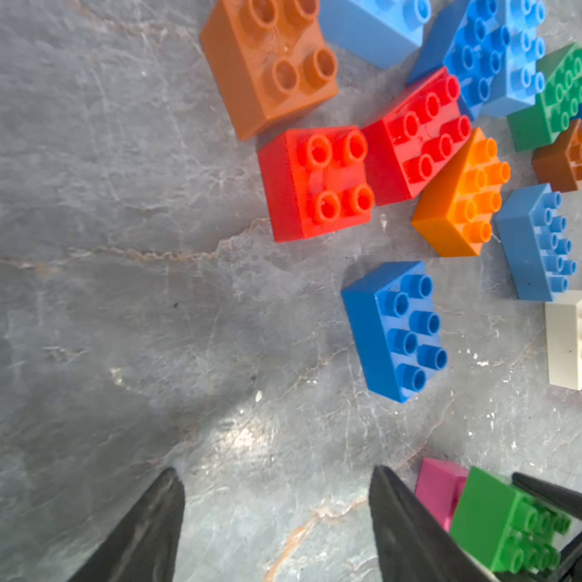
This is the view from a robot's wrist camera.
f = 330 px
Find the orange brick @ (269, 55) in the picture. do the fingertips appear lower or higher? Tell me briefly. The fingertips are lower in the picture.
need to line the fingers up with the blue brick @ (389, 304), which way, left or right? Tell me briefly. Right!
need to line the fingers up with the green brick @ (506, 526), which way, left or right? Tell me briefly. Right!
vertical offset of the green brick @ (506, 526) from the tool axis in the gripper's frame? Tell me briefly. Move the gripper 1.9 inches down.
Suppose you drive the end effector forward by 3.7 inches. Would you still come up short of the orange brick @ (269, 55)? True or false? false
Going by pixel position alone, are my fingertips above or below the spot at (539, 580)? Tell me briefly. In the image, the fingertips are above the spot at (539, 580).
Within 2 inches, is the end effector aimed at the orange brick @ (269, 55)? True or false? false
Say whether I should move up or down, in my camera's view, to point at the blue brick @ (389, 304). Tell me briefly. It's up.
